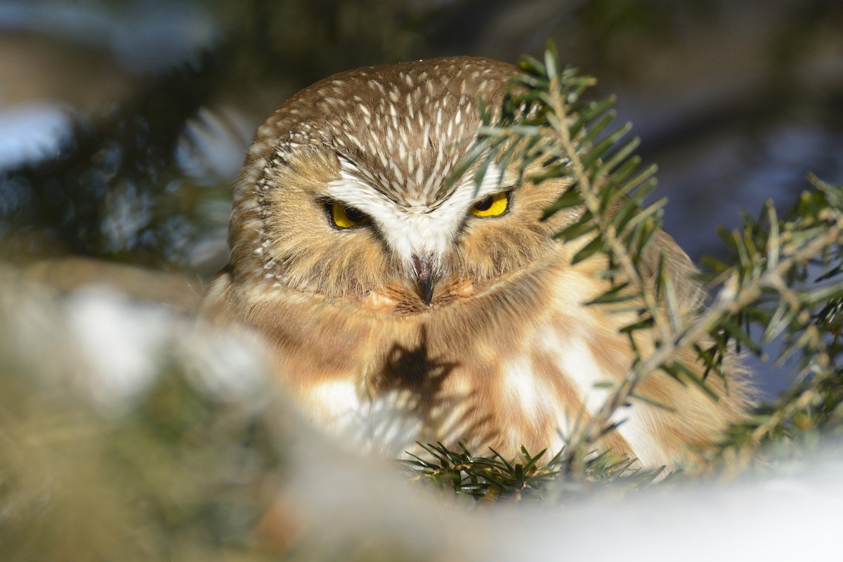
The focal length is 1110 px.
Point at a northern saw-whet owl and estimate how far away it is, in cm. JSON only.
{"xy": [430, 279], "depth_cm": 21.3}
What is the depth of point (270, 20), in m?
0.26
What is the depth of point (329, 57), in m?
0.27
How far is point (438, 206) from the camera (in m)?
0.21
